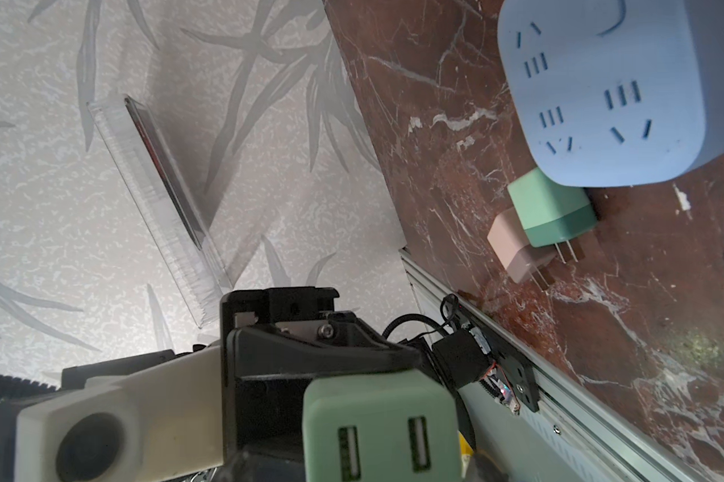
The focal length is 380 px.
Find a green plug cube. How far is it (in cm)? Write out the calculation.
Location: (379, 423)
Endpoints: (304, 447), (458, 434)
Size in pixels = √((458 - 304)² + (447 - 434)²) = 155 px
Real size ≈ 3.9 cm
Distance = focal length · real size / size in pixels = 380 · 3.9 / 155 = 9.6 cm
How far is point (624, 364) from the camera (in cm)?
26.8
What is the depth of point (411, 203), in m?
0.59
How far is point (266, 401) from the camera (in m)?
0.17
